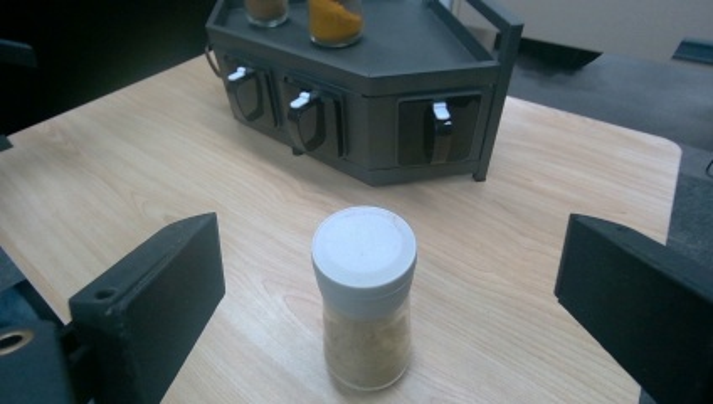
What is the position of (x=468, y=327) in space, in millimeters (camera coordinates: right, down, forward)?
(103, 115, 337)

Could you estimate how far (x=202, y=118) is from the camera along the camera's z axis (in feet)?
2.12

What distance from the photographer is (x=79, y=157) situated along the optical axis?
576mm

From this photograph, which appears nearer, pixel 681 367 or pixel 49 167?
pixel 681 367

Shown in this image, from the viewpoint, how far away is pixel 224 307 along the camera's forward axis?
1.198 ft

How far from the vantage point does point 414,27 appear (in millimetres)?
527

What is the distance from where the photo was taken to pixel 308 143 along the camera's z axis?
455mm

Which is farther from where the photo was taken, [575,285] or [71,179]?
[71,179]

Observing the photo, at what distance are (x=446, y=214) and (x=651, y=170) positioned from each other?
0.29 metres

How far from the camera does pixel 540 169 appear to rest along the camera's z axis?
497 millimetres

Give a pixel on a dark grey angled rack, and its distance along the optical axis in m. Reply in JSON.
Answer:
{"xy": [404, 76], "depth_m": 0.390}

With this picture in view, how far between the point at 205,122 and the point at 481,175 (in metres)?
0.47

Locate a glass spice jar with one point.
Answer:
[364, 298]

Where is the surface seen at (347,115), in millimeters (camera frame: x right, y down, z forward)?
(-10, -104, 436)

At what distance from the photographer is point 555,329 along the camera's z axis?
0.33 m

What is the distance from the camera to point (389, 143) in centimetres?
44.4

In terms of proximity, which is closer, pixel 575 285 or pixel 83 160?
pixel 575 285

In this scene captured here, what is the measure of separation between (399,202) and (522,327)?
0.20 meters

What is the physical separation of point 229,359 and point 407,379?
15.7cm
